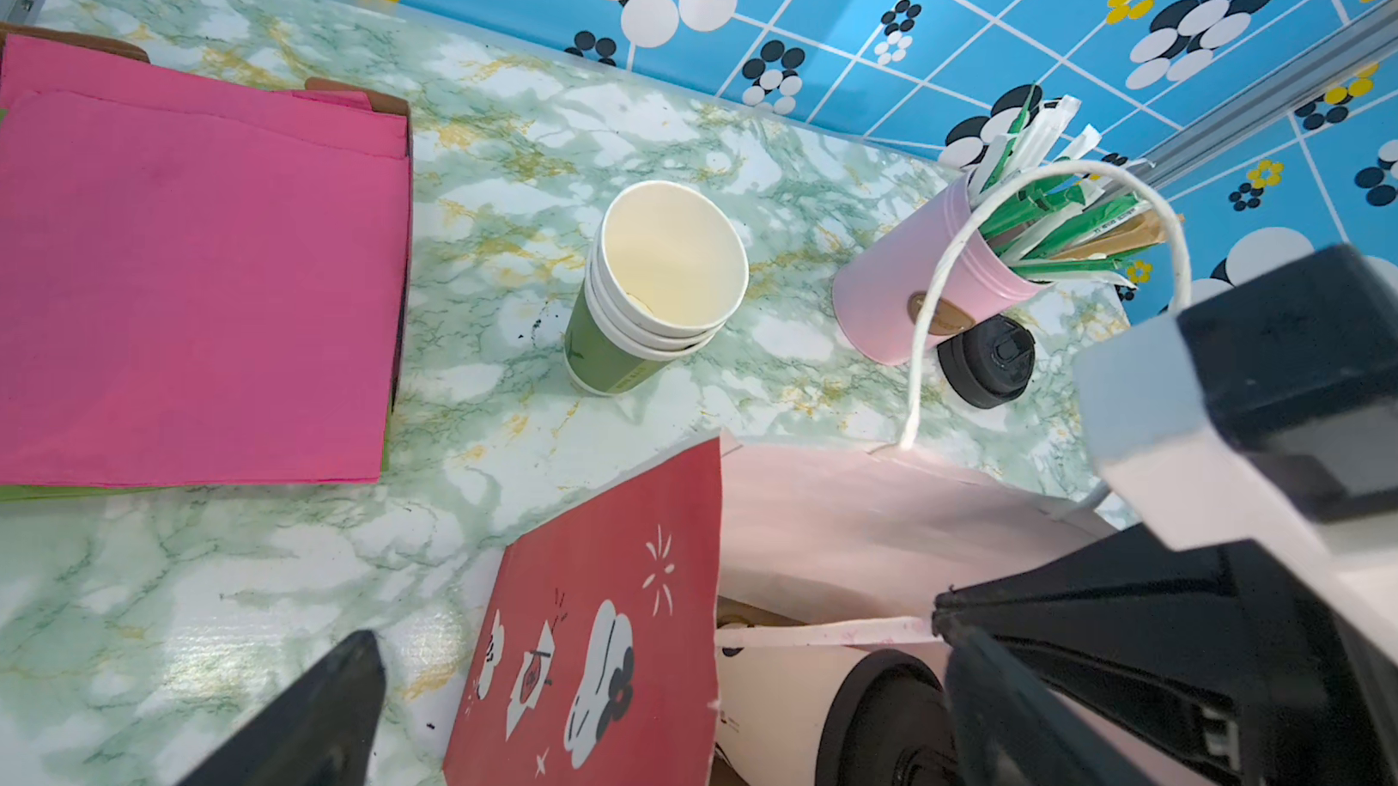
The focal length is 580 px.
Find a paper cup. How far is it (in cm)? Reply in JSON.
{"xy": [668, 252], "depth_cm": 35.2}
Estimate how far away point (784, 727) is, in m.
0.26
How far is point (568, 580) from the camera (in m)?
0.22
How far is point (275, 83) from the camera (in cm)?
42.5
